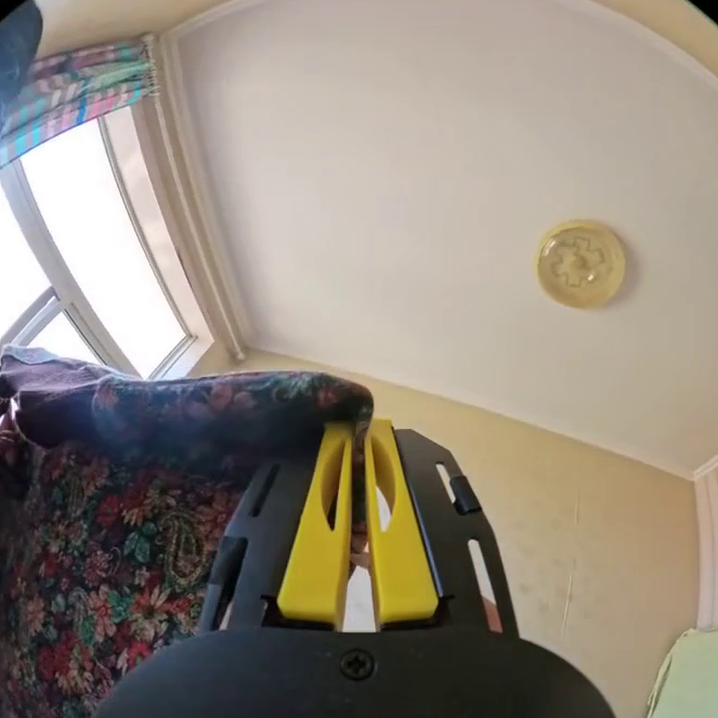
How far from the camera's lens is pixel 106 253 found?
1.321 metres

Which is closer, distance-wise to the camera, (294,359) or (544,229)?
(544,229)

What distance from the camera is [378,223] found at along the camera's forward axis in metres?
1.402

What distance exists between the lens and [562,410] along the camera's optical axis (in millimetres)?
1630

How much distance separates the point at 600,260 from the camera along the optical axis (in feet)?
3.407

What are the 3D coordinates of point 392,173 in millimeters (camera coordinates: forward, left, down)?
(1224, -144, -815)

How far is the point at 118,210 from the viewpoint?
4.326 feet

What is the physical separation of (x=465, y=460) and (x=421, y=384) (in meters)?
0.571

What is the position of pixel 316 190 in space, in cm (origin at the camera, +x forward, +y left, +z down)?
(138.3, 19.6, -82.9)

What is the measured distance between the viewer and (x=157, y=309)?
1732mm

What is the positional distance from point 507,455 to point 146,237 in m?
2.526

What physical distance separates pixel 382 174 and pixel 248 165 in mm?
696

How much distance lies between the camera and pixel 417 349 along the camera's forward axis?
1.806 meters

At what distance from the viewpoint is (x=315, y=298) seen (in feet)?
6.001

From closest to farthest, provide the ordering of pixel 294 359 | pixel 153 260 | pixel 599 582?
pixel 599 582
pixel 153 260
pixel 294 359

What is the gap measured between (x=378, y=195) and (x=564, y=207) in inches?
31.08

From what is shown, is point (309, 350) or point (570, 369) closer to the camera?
point (570, 369)

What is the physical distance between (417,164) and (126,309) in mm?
1708

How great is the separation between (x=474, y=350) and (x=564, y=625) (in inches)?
62.87

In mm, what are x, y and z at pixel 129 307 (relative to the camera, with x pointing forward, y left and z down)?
(1528, 1357, -382)

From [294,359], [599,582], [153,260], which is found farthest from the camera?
[294,359]

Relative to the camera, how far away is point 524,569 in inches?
46.65
